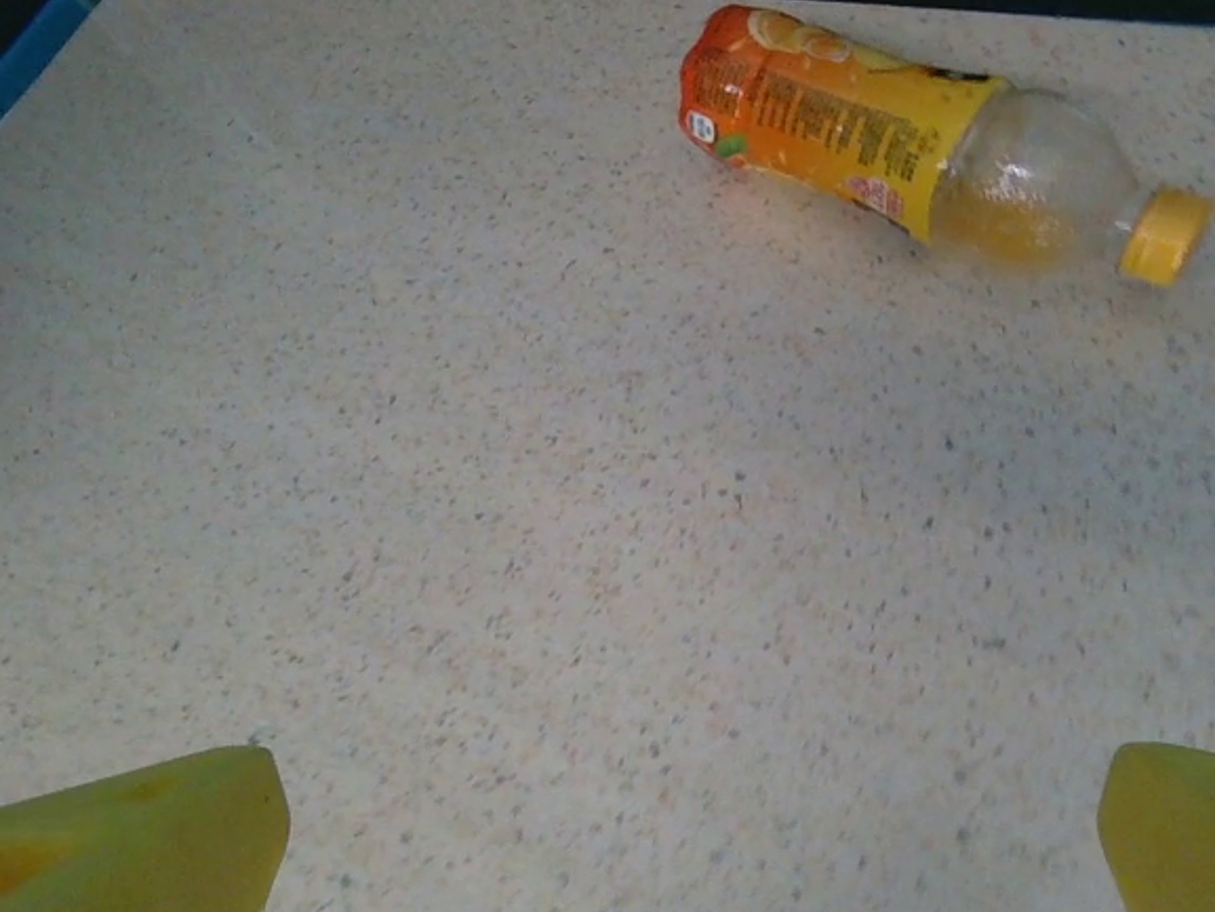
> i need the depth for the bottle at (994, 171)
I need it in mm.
285 mm.
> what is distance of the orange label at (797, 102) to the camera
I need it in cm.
31.3 cm.
